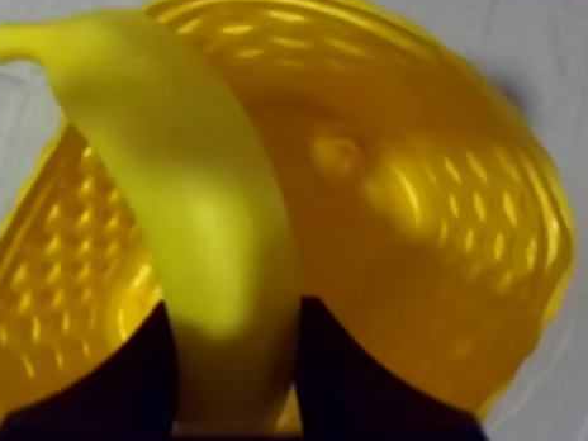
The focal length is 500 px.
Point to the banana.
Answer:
[185,175]

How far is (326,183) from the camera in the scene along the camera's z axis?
23.8 cm

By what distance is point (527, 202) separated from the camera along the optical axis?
164mm

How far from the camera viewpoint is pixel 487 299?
0.18m

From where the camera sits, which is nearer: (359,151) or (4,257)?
(4,257)

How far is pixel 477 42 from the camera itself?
24.6 cm

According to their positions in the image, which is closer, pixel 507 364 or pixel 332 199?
pixel 507 364

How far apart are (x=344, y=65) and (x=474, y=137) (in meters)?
0.06

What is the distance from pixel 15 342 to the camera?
0.17 metres

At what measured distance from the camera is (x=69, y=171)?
0.515 ft

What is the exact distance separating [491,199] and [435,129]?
35 mm

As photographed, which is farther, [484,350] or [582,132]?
[582,132]

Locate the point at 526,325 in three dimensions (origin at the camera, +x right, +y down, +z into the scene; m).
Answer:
(0.085, 0.037, 0.162)

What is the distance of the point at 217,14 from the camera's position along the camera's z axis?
0.15 meters

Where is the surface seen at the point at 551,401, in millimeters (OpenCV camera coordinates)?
(155, 106, 249)

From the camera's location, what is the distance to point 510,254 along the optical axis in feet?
0.58

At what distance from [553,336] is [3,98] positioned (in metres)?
0.35

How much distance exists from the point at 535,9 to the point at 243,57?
186 mm

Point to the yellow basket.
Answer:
(426, 213)
